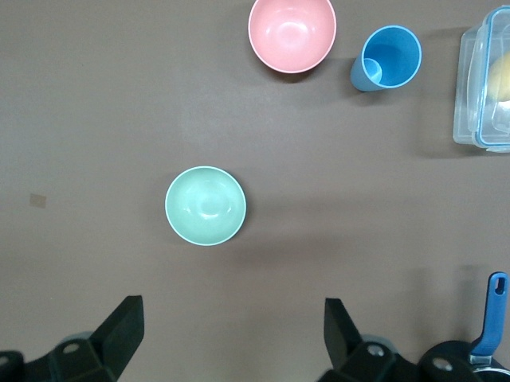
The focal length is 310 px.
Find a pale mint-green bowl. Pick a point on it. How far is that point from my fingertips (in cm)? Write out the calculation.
Where the fingertips would meet: at (236, 304), depth ≈ 16.4 cm
Pale mint-green bowl: at (205, 205), depth ≈ 55.3 cm
Ahead = object depth − fingertip depth = 55.3 − 16.4 = 38.9 cm
Right of the fingertips ≈ -8.1 cm
Down from the fingertips ≈ -3.6 cm
Straight-line distance = √(ahead² + right² + down²) = √(38.9² + (-8.1)² + (-3.6)²) = 39.9 cm
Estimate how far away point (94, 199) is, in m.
0.56
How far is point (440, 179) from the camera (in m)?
0.55
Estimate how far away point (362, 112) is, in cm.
53.6
